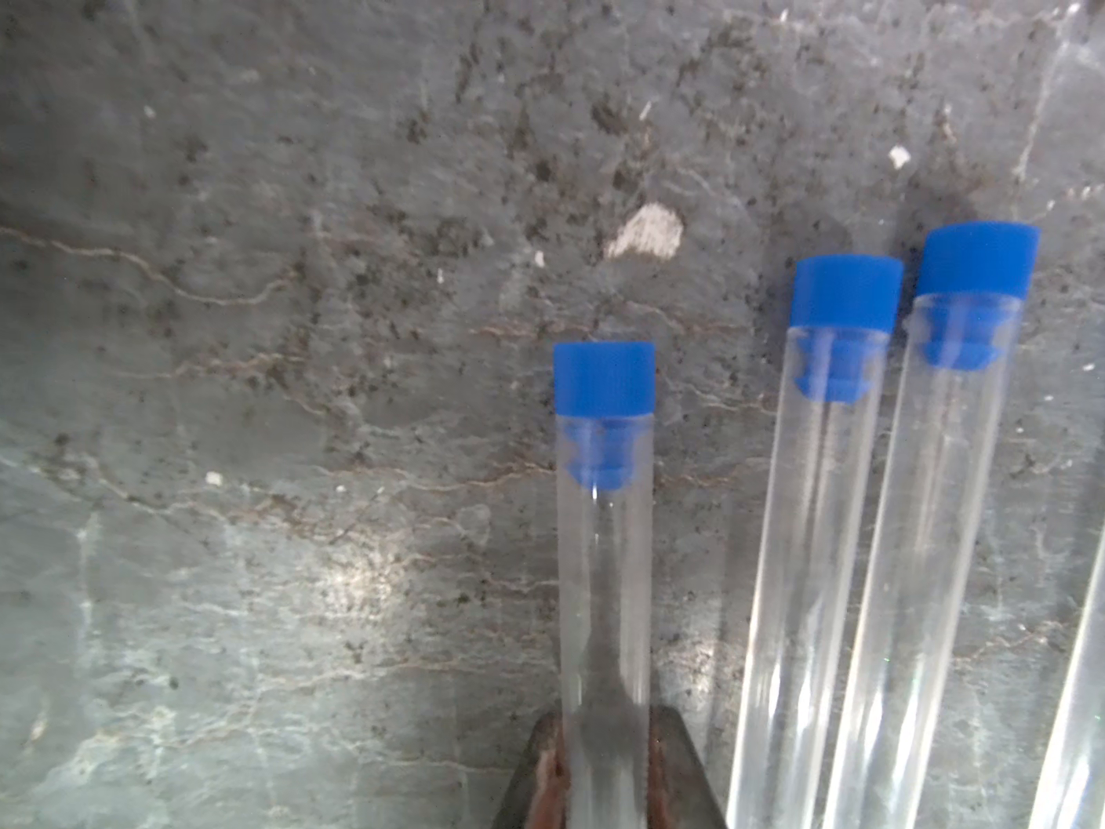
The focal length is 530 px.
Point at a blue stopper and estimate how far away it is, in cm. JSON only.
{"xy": [845, 292], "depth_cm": 8.1}
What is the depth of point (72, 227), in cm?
7.8
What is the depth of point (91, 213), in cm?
7.8
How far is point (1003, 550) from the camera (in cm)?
10.4
